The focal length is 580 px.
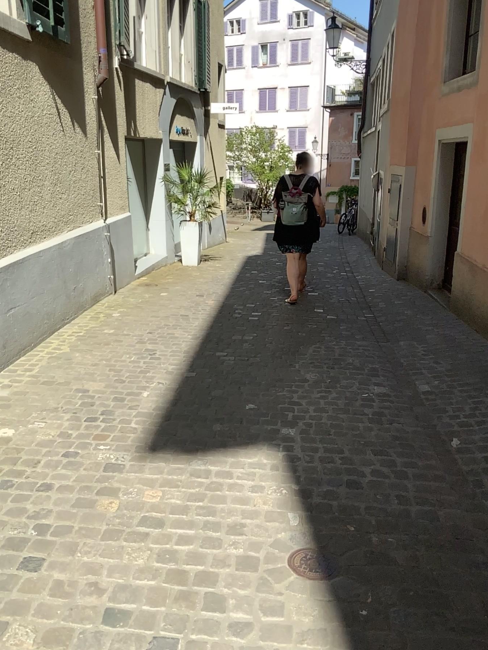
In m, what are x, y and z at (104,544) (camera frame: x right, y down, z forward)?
(-0.51, 0.80, 2.13)

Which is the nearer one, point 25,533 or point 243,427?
point 25,533

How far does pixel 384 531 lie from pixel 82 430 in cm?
161

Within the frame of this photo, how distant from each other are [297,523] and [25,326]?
2783 millimetres

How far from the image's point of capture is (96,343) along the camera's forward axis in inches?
177

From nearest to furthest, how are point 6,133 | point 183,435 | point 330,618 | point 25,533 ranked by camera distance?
point 330,618
point 25,533
point 183,435
point 6,133

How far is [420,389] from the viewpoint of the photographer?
3.72 metres

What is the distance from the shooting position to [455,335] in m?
4.79

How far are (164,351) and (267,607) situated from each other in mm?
2724

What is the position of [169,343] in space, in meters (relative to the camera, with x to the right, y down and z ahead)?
(-0.59, 0.15, 4.61)

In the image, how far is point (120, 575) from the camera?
1.98m

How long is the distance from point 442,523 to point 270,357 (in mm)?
2191

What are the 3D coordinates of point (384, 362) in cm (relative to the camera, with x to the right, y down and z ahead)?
(104, 28, 427)

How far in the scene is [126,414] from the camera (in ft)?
10.7

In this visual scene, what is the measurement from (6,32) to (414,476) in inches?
158

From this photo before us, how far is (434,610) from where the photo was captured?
1.87m

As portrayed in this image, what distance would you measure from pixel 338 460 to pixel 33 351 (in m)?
2.51

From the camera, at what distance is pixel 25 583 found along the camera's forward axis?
193 centimetres

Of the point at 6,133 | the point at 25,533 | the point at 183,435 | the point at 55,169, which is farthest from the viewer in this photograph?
the point at 55,169

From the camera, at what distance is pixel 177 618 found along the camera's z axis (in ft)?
5.90

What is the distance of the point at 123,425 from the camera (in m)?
3.13

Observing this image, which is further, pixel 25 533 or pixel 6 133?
pixel 6 133

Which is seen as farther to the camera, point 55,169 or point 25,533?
point 55,169
